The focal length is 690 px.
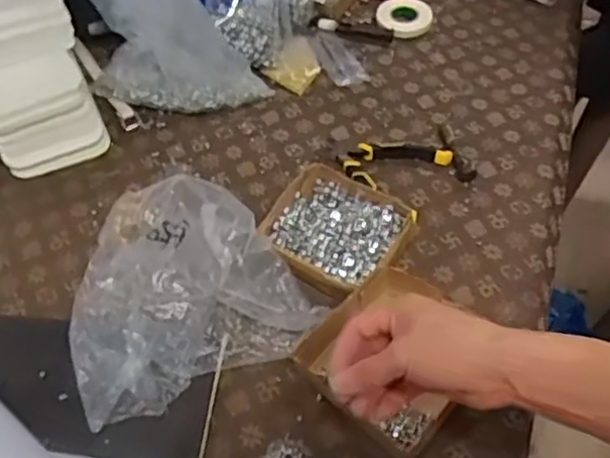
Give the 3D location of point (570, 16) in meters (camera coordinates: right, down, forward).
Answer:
(0.386, -0.309, 0.995)

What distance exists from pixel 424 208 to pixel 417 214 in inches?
1.08

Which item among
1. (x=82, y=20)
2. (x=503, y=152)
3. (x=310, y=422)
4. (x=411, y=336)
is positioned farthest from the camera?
(x=82, y=20)

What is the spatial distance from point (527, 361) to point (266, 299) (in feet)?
1.063

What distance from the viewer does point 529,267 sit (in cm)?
73.7

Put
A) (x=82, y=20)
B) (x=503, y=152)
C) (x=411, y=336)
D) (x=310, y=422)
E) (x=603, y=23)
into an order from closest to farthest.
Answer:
1. (x=411, y=336)
2. (x=310, y=422)
3. (x=503, y=152)
4. (x=82, y=20)
5. (x=603, y=23)

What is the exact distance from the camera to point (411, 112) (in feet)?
2.878

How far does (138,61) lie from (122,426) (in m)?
0.466

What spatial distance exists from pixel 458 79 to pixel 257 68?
0.269 meters

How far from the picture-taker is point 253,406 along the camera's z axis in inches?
25.65

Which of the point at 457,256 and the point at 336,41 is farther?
the point at 336,41

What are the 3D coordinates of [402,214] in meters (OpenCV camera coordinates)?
(0.107, -0.016, 0.753)

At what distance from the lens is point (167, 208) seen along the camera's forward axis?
0.736m

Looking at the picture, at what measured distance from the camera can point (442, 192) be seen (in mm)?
804

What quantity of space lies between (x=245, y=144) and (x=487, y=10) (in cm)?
44.2

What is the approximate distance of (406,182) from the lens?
81.2 cm

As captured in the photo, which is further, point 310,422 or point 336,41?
point 336,41

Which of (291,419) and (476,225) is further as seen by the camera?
(476,225)

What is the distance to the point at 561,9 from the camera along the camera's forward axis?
3.325ft

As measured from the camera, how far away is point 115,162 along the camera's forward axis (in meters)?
0.837

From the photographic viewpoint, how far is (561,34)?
969 millimetres

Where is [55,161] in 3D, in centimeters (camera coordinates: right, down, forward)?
(-29.6, -8.0, 82.4)

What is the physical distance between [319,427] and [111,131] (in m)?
0.456
